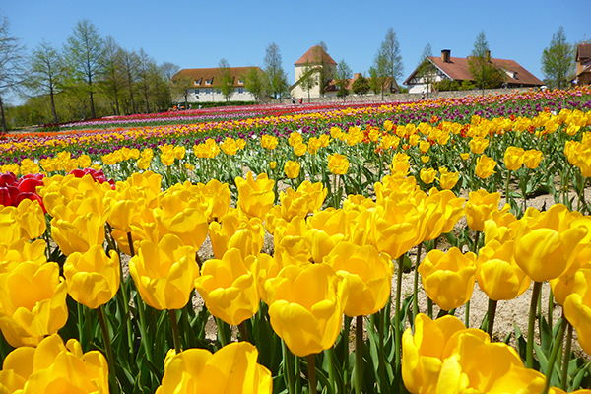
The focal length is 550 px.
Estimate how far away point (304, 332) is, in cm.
45.7
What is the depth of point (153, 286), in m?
0.464
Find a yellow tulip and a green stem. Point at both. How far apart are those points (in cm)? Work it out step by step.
Yellow tulip: at (306, 307), depth ≈ 46.0 cm
Green stem: at (398, 312), depth ≈ 47.6 cm
Difference in the image plane ≈ 8.1 cm
Depth difference = 47.6 - 46.0 = 1.6 cm
Total distance = √(difference in the image plane² + depth difference²) = √(8.1² + 1.6²) = 8.3 cm
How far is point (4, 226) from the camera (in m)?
0.479
